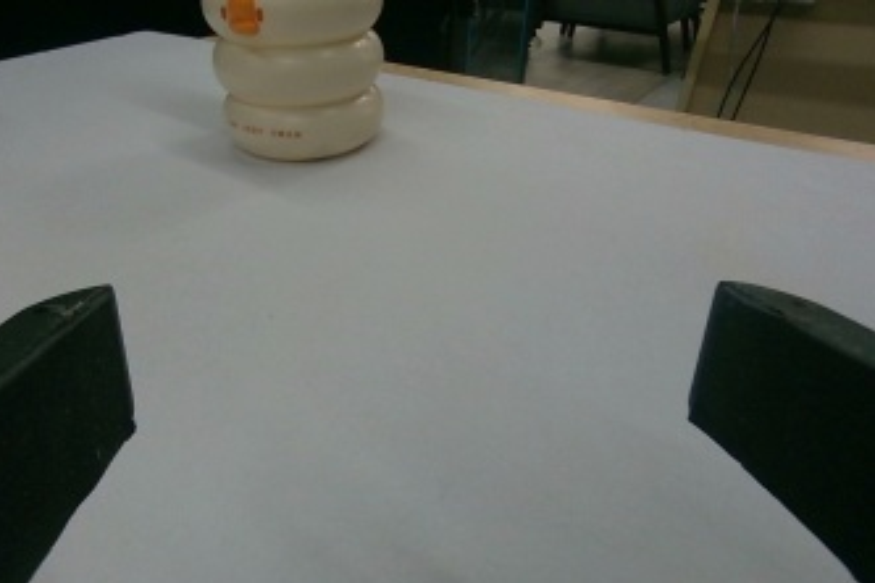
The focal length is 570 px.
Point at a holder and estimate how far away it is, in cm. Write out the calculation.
Location: (298, 77)
Opposite edges: (219, 81), (374, 81)
Size in pixels = 374 - 219 = 155 px
Physical size ≈ 9.0 cm
Distance = focal length × physical size / size in pixels = 570 × 9.0 / 155 = 33.1 cm
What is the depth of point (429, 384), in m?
0.194
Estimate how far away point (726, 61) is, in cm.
129.1
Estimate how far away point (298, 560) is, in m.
0.144
